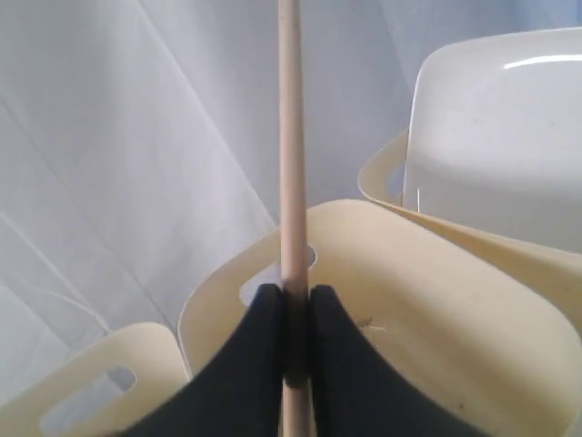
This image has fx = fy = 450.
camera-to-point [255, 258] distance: 38.7 cm
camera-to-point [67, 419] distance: 37.9 cm
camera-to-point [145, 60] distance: 43.1 cm
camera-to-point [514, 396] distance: 31.0 cm
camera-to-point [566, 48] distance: 33.3 cm
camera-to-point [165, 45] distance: 43.1 cm
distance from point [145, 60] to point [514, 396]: 41.4 cm
